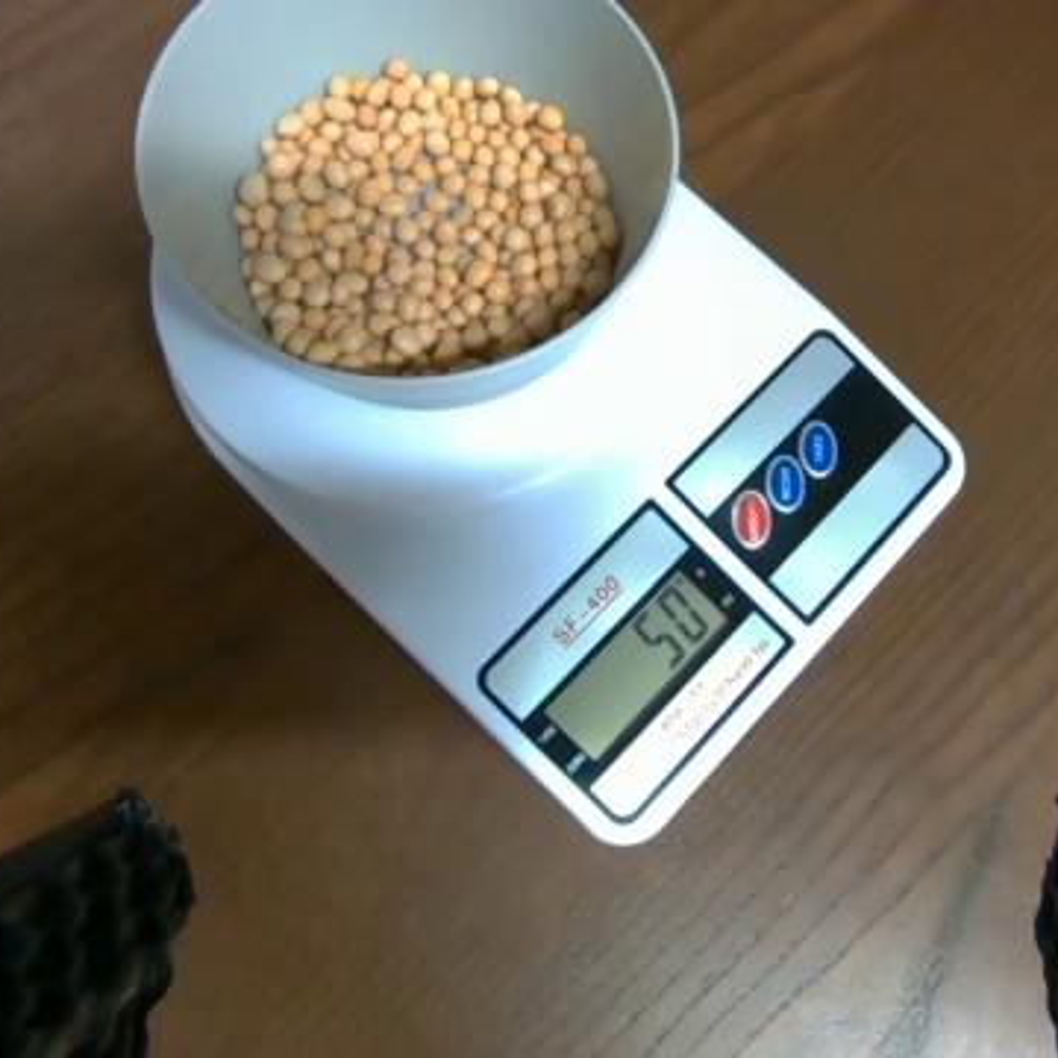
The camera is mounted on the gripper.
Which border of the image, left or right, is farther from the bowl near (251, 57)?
right
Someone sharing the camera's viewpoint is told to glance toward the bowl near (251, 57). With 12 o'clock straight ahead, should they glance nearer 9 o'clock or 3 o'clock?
9 o'clock
